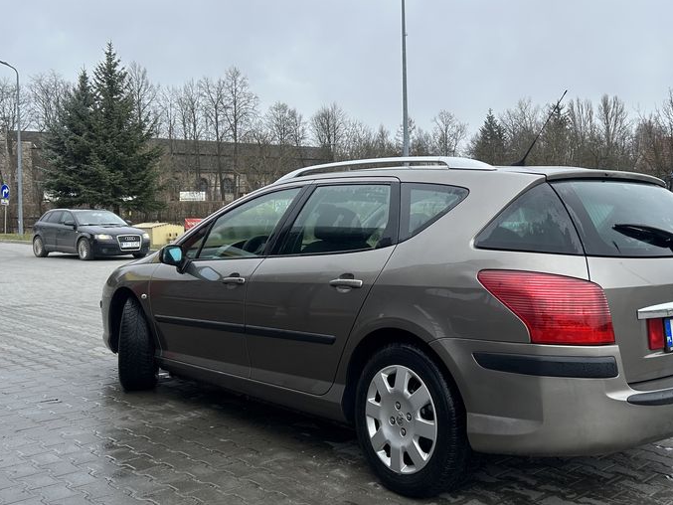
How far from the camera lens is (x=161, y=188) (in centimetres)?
4085

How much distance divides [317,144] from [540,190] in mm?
68782

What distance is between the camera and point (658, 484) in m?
3.74

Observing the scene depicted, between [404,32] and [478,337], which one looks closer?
[478,337]

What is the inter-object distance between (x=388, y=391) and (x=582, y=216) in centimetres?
127

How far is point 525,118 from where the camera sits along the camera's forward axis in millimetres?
63698

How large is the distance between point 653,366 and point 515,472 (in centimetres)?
111

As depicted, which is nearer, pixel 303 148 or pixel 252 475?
pixel 252 475

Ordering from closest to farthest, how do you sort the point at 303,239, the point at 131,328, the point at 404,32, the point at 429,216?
the point at 429,216, the point at 303,239, the point at 131,328, the point at 404,32

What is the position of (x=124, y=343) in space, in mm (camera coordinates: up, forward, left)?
(-695, 5777, 1618)

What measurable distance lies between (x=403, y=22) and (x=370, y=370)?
19.2 meters

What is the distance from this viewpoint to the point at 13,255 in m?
25.6

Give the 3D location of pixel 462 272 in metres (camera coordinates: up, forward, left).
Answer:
(-0.09, 3.34, -0.59)

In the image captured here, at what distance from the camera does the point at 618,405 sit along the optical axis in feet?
10.0

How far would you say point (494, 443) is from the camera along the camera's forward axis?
126 inches

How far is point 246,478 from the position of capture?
13.0ft

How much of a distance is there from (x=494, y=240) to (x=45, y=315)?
863 cm

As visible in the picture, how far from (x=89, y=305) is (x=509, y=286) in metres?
9.57

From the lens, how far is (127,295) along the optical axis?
5.97 metres

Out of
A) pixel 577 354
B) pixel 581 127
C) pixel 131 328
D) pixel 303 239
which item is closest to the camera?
pixel 577 354

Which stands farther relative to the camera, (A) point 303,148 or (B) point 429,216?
(A) point 303,148

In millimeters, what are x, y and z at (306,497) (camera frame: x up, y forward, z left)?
(-1210, 3671, 143)

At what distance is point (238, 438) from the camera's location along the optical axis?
465cm
